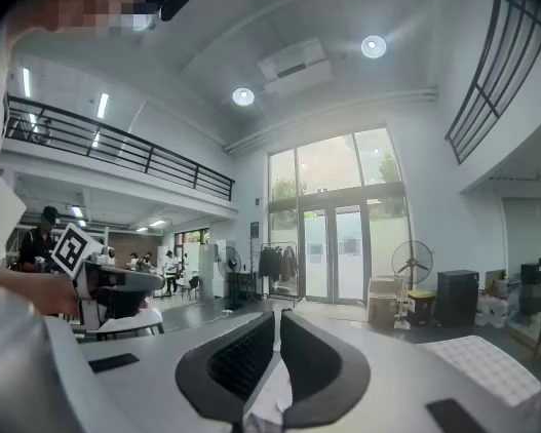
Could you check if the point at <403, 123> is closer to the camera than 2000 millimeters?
No
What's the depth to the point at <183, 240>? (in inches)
253.5 inches
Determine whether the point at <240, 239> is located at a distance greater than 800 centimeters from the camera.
No
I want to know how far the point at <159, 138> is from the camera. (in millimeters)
3045 millimeters
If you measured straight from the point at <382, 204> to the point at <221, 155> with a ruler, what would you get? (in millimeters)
4760 millimeters
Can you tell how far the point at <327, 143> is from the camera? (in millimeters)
4049 millimeters
